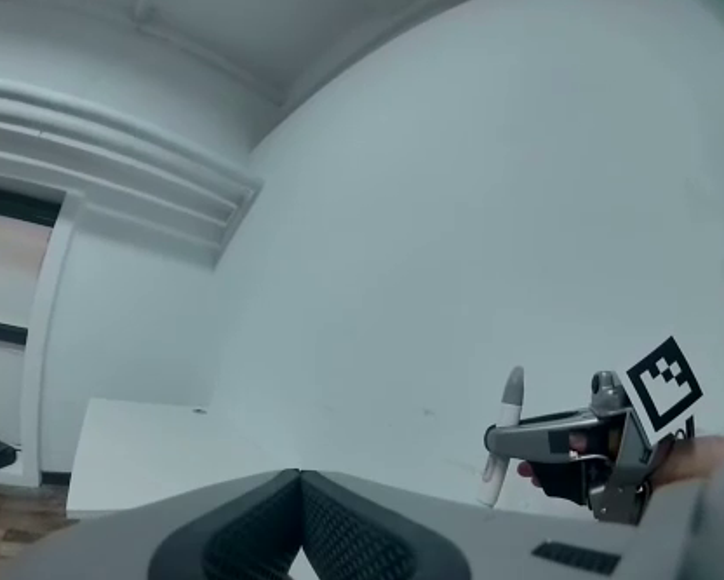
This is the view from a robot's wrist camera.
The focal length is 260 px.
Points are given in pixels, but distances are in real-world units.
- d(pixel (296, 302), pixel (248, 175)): 93 centimeters
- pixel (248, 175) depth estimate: 138 centimeters
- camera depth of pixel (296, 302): 91 centimeters
